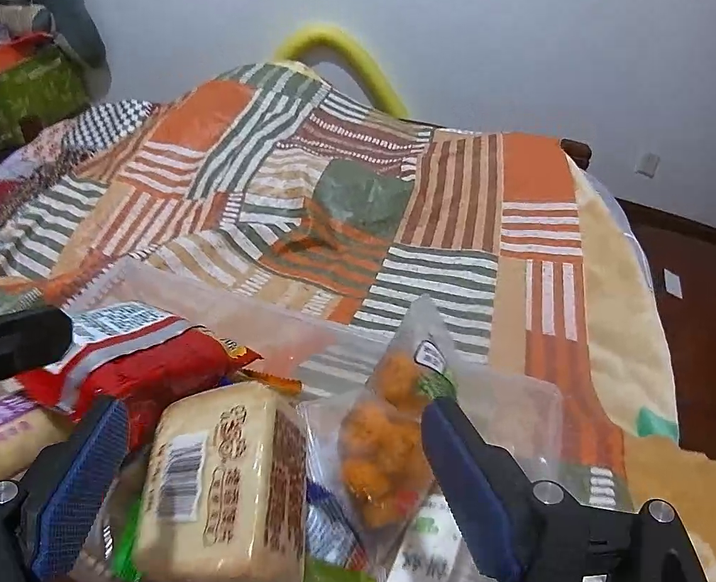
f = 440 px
Taking 30 cm as the threshold, is the surface at 246,72 beyond it from the camera? Return a boolean.
Answer:
true
Compare the depth of the surface at 108,128 and the surface at 123,553; which is closer to the camera?
Answer:
Looks like the surface at 123,553.
I'd like the distance from the camera to the surface at 97,313. Give it in cm.
Answer:
Depth: 19.2 cm.
How far is the surface at 108,128 located from the surface at 246,72, in cm?
Answer:
~40.3 cm
